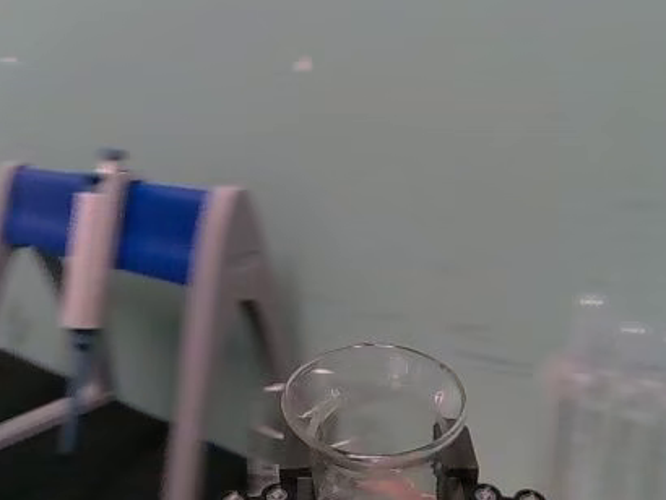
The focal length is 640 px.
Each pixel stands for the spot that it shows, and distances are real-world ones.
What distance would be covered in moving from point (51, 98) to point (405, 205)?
17.67 inches

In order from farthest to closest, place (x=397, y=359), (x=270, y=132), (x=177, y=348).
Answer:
(x=177, y=348) > (x=270, y=132) > (x=397, y=359)

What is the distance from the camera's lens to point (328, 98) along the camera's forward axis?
480 mm

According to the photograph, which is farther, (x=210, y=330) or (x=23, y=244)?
(x=23, y=244)

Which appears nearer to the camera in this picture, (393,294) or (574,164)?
(574,164)

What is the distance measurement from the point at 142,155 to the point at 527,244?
38.6 cm

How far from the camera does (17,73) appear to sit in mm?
726

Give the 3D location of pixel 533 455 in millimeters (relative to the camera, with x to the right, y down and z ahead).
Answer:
(137, 140, 433)

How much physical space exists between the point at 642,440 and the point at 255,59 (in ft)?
1.28

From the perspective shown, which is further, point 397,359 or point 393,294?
point 393,294

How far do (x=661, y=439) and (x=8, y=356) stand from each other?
0.77 meters

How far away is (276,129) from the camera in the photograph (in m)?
0.52

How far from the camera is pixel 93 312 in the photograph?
1.573 feet

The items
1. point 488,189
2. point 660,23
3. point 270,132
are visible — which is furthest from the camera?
point 270,132

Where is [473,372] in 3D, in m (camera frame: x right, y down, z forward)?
(0.099, 0.086, 0.450)

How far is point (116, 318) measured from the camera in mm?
700

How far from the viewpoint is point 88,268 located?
1.561 feet

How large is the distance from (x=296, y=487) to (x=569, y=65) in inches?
12.48

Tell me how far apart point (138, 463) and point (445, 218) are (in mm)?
373

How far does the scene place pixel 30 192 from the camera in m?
0.57

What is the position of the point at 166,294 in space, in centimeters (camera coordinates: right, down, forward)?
(-16.6, 4.5, 64.3)

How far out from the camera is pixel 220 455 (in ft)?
2.00

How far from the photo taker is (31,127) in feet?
2.39
